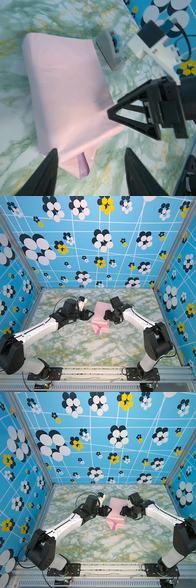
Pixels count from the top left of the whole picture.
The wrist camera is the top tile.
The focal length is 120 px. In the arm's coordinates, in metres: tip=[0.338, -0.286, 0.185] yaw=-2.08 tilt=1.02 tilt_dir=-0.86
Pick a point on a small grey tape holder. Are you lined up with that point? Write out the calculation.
Small grey tape holder: at (108, 49)
Spot straight below the gripper: (45, 152)
Offset right in the image ≈ 0.145 m
Offset up in the image ≈ 0.266 m
Image right, in the arm's axes = (cos(yaw), sin(yaw)) = (cos(-2.08), sin(-2.08)) = (-0.487, -0.873)
Image up, in the arm's axes = (-sin(yaw), cos(yaw)) = (0.873, -0.487)
Move = offset right · image right + offset up · image up = 0.145 · (-0.487, -0.873) + 0.266 · (0.873, -0.487) = (0.162, -0.256) m
New position = tip + move = (0.338, -0.286) + (0.162, -0.256) = (0.500, -0.542) m
Length of the move = √(0.162² + (-0.256)²) = 0.303 m
Lined up (within 0.02 m)? 0.303 ≥ 0.02, so no
